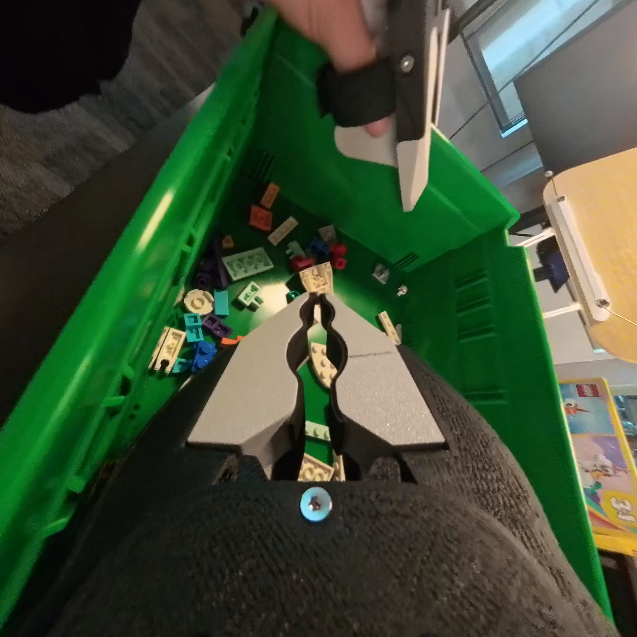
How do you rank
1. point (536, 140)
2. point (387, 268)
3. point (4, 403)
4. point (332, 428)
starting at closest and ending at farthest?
1. point (332, 428)
2. point (4, 403)
3. point (387, 268)
4. point (536, 140)

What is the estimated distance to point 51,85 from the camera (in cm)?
14.5

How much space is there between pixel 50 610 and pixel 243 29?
279 millimetres

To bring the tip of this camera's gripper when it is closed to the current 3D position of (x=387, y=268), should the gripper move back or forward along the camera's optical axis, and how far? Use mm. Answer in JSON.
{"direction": "forward", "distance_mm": 115}

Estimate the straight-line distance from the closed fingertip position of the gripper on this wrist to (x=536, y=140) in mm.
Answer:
1420

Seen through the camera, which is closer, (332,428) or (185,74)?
(332,428)

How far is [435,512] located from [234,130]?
0.457 ft

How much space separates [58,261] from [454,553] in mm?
169

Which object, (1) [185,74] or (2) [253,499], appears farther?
(1) [185,74]

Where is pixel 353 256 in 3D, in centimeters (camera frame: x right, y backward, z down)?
(3.2, -24.6, -5.7)

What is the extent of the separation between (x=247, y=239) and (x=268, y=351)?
121 millimetres

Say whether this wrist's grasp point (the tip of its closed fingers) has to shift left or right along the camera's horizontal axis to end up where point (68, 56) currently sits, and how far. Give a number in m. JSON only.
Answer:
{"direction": "left", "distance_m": 0.128}

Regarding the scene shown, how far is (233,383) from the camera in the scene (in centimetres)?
8.1

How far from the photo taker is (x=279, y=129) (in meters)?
0.178

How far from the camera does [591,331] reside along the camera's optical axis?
0.365 metres

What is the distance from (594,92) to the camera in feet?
2.936

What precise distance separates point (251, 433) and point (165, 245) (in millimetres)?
52

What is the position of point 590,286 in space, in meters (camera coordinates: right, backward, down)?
(0.371, -0.365, -0.044)

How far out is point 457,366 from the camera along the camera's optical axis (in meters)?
0.204

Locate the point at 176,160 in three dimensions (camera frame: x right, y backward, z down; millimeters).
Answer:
(-34, -63, -37)

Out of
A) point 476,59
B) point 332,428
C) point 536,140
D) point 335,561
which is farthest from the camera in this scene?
point 476,59

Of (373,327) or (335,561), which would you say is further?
(373,327)

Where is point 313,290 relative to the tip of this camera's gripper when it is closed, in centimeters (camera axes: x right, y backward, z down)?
(-0.4, -4.4, -0.7)

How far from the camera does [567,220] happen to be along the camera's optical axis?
16.22 inches

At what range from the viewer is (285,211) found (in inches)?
8.47

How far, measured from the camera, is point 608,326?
35.5cm

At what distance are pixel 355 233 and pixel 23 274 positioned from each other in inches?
8.51
